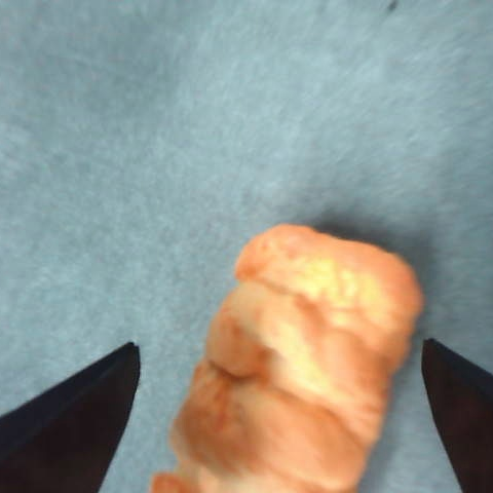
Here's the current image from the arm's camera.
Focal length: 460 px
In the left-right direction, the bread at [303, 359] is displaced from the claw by 0.2 inches to the right.
